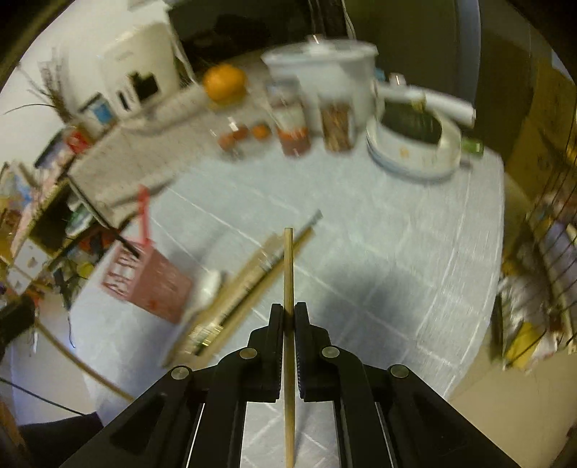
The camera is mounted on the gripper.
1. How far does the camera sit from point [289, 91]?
It's about 11 inches away.
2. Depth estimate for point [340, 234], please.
Point [340, 234] sits about 11 inches away.
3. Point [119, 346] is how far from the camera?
That's 10 inches.
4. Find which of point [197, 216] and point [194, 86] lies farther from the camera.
Point [194, 86] is the farther one.
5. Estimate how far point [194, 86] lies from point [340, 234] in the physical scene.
Just about 23 inches.
